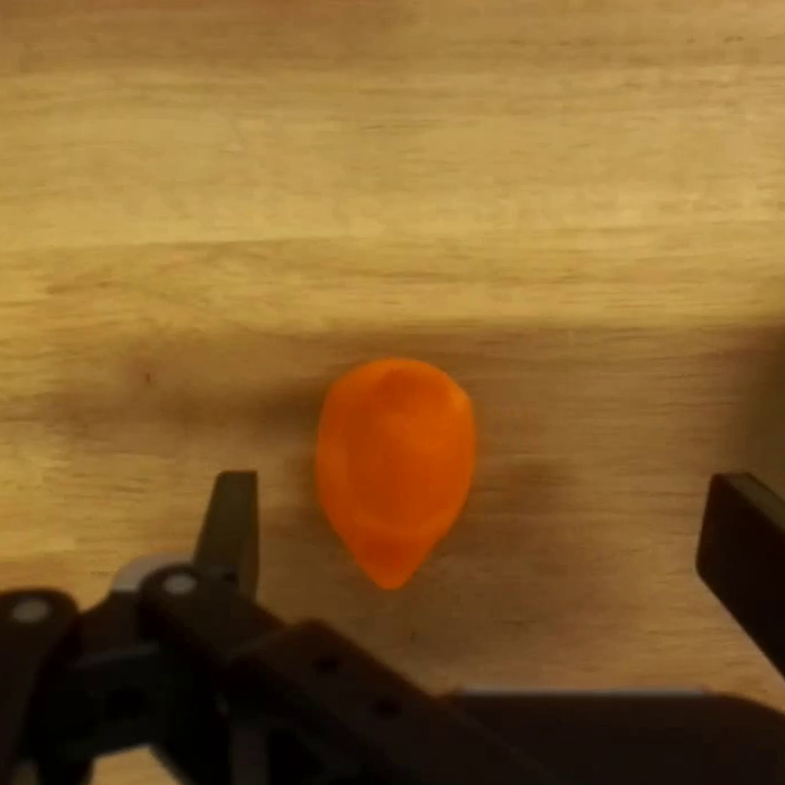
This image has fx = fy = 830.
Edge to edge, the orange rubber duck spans 0.035 m.
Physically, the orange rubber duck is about 0.053 m in length.
